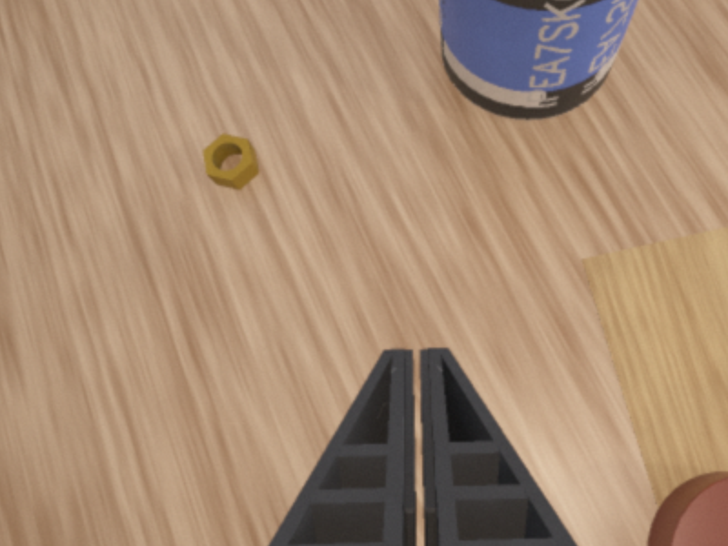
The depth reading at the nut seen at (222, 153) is 26.1cm.
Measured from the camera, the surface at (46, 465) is 23.8cm away.
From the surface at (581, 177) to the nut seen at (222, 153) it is 14.9cm.
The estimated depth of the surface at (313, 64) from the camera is 27.3cm.
